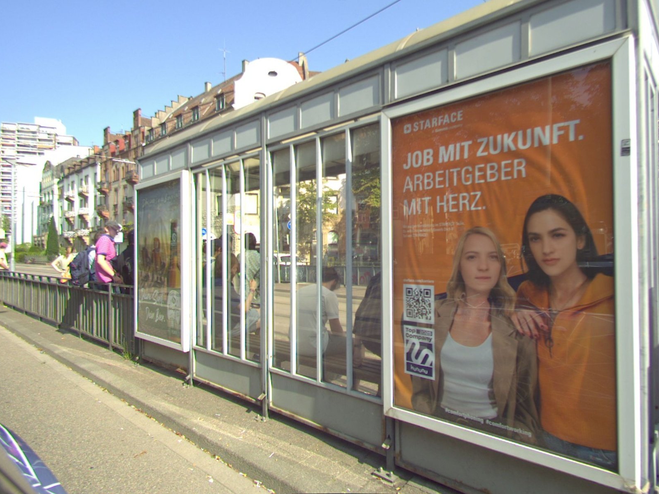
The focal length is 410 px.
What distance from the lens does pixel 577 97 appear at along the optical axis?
1.81 m

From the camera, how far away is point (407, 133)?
2.43 m

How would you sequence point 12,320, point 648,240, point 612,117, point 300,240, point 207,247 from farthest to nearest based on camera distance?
1. point 12,320
2. point 207,247
3. point 300,240
4. point 612,117
5. point 648,240

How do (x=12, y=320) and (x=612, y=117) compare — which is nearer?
(x=612, y=117)

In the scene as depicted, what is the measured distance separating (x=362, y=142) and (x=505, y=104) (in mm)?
1022

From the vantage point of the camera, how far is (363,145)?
2.78 meters

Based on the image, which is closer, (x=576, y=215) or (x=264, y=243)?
(x=576, y=215)

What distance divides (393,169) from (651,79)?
1274mm

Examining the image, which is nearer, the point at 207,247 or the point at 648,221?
the point at 648,221

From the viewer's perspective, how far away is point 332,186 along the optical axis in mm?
3009

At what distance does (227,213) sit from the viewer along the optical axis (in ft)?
12.8

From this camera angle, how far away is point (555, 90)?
1.88m

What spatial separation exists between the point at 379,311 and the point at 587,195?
913cm

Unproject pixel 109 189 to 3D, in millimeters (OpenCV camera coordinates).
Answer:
(-32975, -8417, 62778)

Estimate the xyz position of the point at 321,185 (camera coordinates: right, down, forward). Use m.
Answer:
(-0.05, -0.43, 2.95)

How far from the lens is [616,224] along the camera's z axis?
5.57 feet

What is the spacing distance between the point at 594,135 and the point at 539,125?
24 centimetres

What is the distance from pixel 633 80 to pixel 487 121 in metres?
0.63

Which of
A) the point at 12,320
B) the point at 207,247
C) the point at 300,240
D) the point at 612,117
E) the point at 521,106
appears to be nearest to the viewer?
the point at 612,117

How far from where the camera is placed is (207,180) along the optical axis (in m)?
4.12

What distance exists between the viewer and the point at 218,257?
14.0ft

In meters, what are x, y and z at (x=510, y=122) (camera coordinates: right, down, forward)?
(0.89, -0.60, 2.00)

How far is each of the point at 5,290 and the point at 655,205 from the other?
14089 millimetres
